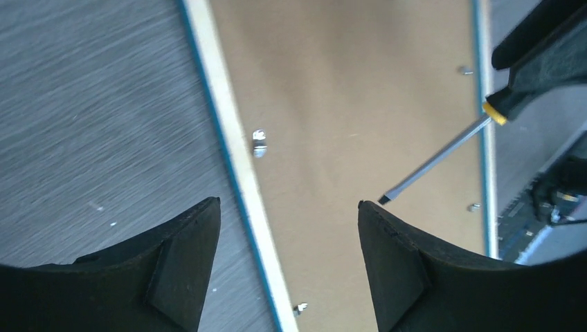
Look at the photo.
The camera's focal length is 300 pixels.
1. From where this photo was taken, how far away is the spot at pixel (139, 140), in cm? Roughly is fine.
about 22 centimeters
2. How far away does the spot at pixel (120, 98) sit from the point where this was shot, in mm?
about 209 millimeters
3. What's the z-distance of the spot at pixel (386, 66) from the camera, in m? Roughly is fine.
about 0.30 meters
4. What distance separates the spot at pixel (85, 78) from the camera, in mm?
about 198 millimeters
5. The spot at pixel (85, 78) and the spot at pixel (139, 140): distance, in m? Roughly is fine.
about 0.05 meters
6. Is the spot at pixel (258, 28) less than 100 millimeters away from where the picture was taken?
no
